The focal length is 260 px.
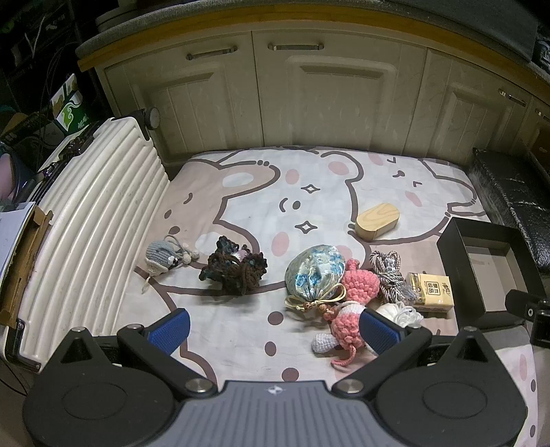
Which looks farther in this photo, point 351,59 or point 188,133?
point 188,133

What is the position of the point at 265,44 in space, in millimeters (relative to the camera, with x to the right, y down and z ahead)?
(-8, -401, 425)

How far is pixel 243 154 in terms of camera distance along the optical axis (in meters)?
0.576

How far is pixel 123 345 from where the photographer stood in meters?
0.076

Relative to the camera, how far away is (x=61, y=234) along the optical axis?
11.17 inches

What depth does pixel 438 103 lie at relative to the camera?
0.388 metres

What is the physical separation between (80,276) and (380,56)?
0.642m

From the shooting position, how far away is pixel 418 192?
47.7 centimetres

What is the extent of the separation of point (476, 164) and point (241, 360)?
64.6 centimetres

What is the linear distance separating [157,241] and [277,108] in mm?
398

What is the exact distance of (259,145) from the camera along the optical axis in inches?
25.38

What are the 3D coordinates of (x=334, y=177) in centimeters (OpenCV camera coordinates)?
(13.2, -12.5, 50.8)

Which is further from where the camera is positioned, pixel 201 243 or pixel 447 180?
pixel 447 180

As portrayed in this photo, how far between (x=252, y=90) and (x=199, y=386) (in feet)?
1.991

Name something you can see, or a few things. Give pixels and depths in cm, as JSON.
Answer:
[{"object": "cartoon bear sheet", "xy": [241, 330], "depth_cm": 34.9}]

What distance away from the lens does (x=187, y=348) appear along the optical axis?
341mm

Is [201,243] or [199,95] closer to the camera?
[201,243]

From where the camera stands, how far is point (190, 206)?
49.0cm
